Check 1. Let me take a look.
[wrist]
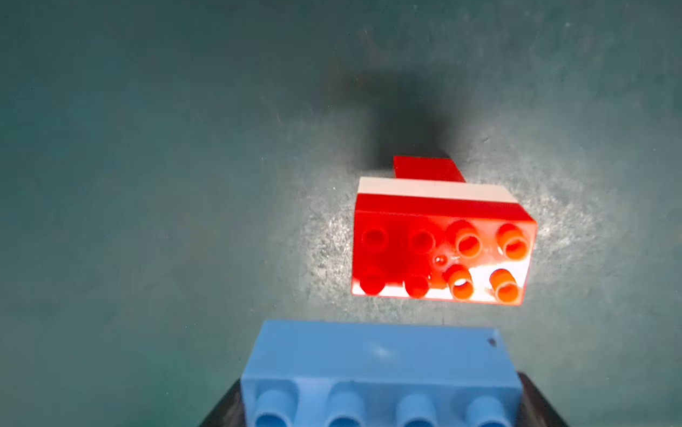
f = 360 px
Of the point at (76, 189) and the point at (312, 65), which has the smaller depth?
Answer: The point at (312, 65).
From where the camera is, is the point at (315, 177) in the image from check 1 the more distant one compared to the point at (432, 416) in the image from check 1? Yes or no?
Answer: Yes.
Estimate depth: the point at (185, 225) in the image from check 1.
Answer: 8.7 inches.
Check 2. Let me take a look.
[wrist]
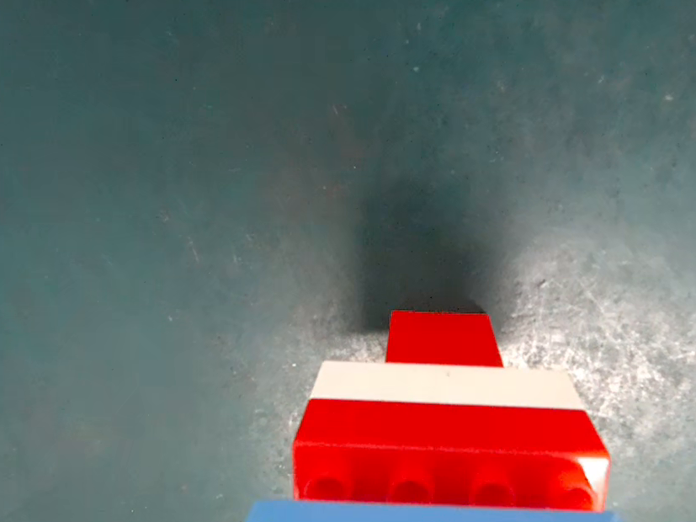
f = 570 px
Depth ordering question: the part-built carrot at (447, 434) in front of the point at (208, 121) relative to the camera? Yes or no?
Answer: Yes.
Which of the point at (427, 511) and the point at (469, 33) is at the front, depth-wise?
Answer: The point at (427, 511).
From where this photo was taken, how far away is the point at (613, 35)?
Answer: 6.0 inches.
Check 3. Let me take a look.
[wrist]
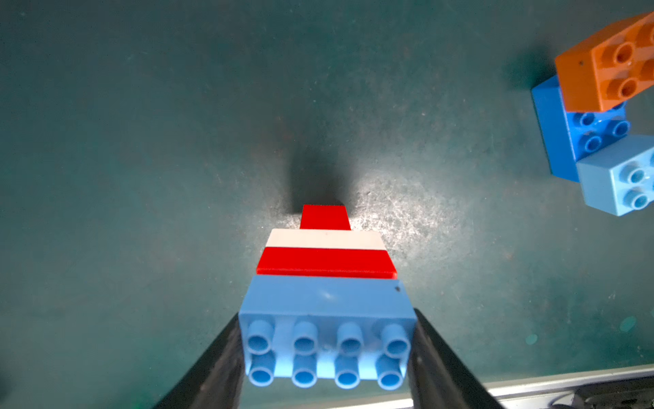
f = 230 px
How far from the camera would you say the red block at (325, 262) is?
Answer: 3.7 inches.
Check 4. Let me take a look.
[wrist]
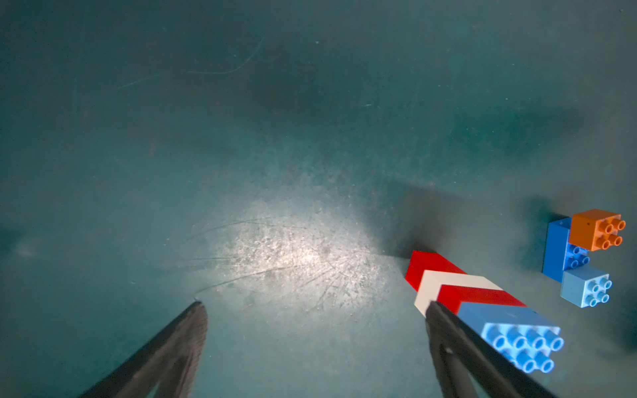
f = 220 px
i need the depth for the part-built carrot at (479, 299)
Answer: 6.3 inches.
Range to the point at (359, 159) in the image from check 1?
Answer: 7.7 inches.
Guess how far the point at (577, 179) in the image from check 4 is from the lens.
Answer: 9.6 inches.
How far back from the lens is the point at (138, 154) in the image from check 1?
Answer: 8.2 inches.
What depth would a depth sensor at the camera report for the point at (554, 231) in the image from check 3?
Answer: 7.0 inches.
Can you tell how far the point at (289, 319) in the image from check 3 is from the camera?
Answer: 3.0 inches.
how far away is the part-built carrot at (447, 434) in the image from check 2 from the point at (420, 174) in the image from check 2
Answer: 3.5 inches.
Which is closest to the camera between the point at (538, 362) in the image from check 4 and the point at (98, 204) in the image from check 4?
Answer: The point at (538, 362) in the image from check 4.
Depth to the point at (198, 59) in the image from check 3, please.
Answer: 5.5 inches.
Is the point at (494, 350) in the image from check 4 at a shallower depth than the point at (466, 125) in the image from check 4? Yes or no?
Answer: Yes.
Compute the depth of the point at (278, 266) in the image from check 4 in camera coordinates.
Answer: 7.9 inches.
